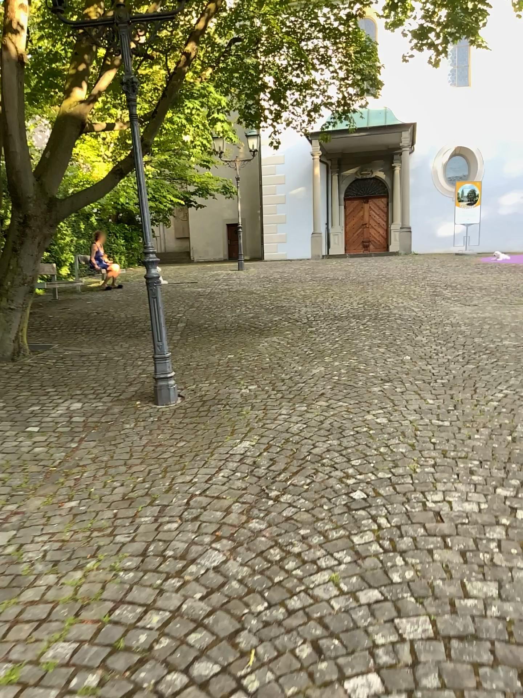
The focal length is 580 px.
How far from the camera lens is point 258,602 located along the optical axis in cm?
194

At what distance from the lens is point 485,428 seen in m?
3.34

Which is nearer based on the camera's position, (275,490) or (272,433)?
(275,490)

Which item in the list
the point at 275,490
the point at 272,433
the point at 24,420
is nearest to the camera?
the point at 275,490

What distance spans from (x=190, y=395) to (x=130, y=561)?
96.4 inches

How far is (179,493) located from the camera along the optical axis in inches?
114

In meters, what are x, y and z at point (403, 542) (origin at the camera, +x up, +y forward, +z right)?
(-0.77, 2.22, 0.55)

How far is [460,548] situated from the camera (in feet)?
7.06

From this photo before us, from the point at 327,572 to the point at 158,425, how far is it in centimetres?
228

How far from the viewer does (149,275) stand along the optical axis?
14.8 ft

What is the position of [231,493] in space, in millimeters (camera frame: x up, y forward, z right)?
(-740, 2818, -140)

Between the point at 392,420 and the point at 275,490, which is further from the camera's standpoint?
the point at 392,420

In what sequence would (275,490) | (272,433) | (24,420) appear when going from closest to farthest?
(275,490) → (272,433) → (24,420)

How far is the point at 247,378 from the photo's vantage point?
4906 millimetres

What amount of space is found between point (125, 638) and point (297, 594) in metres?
0.57

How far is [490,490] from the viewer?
2582mm

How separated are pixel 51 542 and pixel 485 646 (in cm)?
178

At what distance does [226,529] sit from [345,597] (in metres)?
0.69

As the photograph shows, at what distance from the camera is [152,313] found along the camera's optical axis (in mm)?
4395

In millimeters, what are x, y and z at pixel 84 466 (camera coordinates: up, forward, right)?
(-748, 3471, -1055)

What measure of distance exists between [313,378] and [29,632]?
310 cm

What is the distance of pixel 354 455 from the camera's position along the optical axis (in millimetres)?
3113
